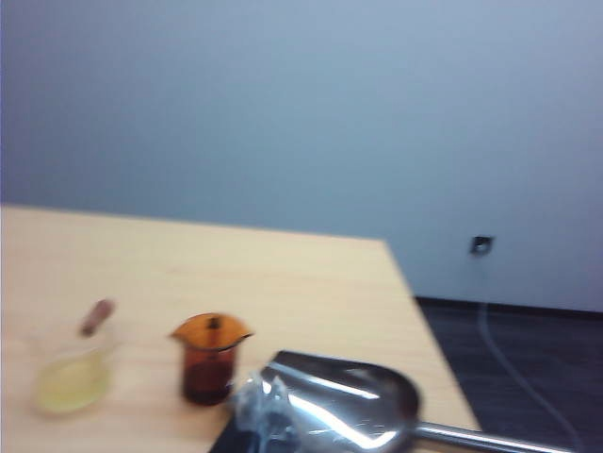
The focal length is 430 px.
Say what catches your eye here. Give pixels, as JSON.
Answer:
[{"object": "pale yellow beaker", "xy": [70, 372]}]

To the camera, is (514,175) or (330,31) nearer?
(330,31)

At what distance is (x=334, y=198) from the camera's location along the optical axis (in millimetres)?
1870

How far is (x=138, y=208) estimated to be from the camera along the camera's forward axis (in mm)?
1824

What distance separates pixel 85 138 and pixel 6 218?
3.698ft

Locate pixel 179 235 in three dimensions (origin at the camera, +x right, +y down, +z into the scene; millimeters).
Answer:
(-215, 17, 723)

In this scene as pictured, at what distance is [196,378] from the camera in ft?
1.226

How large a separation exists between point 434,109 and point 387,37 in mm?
345

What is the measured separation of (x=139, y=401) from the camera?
14.79 inches

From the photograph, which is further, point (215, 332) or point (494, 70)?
point (494, 70)

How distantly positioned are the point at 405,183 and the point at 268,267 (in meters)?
1.340

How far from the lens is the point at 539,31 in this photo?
1681 mm

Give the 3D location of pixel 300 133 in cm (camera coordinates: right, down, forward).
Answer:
(-2.8, -37.5, 175.6)

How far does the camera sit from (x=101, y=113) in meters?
1.685

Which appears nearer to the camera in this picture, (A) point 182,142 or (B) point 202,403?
(B) point 202,403

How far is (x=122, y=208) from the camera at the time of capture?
1820 millimetres

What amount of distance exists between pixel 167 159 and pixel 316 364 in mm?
1528

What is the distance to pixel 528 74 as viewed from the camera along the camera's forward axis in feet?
5.713
